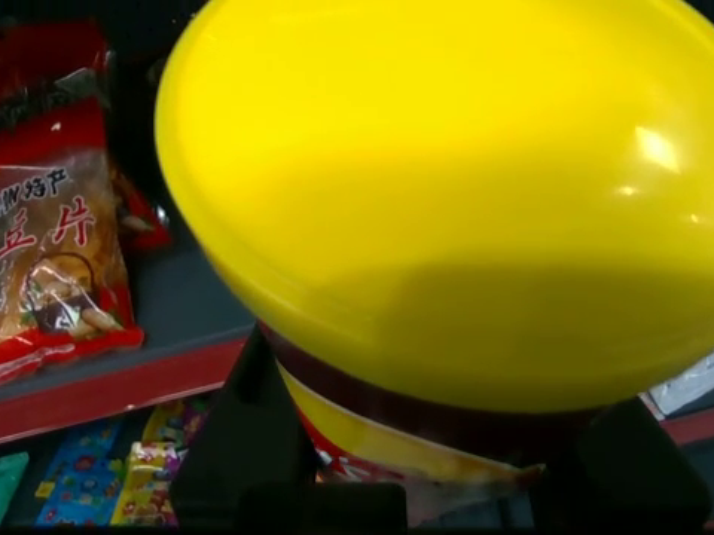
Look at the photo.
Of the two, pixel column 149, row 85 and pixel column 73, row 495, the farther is pixel column 73, row 495.
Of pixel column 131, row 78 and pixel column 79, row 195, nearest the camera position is pixel column 79, row 195.
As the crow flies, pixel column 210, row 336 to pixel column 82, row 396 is 5 inches.
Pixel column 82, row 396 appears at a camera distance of 17 inches.
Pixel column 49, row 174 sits 19 inches from the camera.
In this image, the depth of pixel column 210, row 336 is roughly 17 inches.
